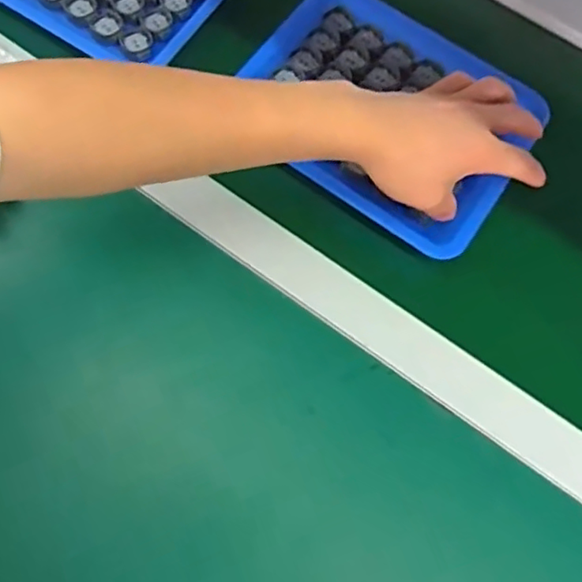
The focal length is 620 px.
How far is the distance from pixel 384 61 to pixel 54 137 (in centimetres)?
31.0

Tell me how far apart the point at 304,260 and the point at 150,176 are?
151 millimetres

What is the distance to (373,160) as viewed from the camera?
15.55 inches

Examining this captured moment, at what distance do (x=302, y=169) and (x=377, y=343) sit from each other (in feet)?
0.460

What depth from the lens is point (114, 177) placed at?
340 millimetres

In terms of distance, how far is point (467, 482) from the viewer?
1.440 ft

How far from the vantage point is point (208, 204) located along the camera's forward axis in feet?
1.518

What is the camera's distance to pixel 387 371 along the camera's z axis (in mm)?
443

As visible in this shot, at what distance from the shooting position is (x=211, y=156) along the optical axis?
0.355m

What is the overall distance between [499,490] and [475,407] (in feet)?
0.181

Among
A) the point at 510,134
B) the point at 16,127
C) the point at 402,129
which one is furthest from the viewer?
the point at 510,134

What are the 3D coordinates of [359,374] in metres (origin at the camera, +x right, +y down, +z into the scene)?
(0.047, 0.057, 0.443)

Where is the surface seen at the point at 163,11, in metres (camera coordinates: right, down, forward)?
(-0.108, -0.238, 0.510)

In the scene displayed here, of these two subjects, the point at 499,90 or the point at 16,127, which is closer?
the point at 16,127

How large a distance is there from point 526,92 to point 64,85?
0.367 m

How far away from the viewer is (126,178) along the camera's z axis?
0.345 meters

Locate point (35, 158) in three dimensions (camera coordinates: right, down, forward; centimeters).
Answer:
(-13.2, -6.9, 30.9)

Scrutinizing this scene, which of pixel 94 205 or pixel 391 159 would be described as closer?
pixel 391 159

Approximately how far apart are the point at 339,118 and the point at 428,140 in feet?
0.200

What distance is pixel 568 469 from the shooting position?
1.414 feet

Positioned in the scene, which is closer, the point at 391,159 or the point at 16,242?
the point at 391,159

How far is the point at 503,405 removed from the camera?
445 millimetres

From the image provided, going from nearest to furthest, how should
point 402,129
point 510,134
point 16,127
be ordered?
point 16,127
point 402,129
point 510,134
